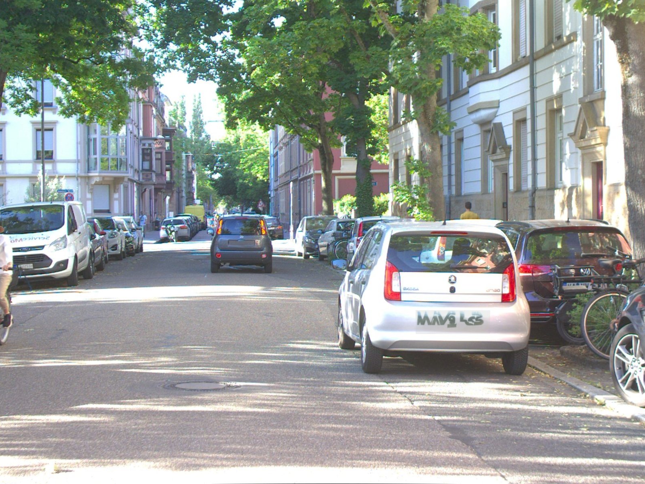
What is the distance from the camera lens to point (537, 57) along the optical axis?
111 feet

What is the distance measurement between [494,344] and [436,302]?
0.67 metres

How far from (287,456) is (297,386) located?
3634 millimetres

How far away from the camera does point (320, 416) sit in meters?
10.6

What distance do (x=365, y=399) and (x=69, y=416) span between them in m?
2.53

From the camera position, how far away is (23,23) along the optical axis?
40547 millimetres

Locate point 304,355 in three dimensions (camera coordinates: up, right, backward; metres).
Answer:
(-1.24, -0.19, -15.07)

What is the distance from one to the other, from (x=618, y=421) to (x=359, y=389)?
2507mm

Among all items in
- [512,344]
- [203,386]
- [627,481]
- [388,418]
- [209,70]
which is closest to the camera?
[627,481]

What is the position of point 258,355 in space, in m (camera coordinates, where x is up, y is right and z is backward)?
(-1.23, -0.70, -15.04)

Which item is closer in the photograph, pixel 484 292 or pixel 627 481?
pixel 627 481

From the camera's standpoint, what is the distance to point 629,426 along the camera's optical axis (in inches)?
413

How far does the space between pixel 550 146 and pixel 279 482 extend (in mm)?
24372

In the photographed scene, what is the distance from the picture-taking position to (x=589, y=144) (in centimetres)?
2736

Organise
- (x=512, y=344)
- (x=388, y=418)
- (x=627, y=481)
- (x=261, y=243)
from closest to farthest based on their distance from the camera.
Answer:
(x=627, y=481)
(x=388, y=418)
(x=512, y=344)
(x=261, y=243)

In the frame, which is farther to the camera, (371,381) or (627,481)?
(371,381)

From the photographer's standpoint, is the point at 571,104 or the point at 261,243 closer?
the point at 571,104

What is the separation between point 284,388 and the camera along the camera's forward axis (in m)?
12.4

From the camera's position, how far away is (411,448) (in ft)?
30.3

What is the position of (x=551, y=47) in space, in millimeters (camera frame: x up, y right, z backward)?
(4356, 5179, -31212)

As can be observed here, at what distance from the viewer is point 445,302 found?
43.1ft

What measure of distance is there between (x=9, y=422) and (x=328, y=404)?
2568 mm

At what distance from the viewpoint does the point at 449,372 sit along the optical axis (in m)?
13.8
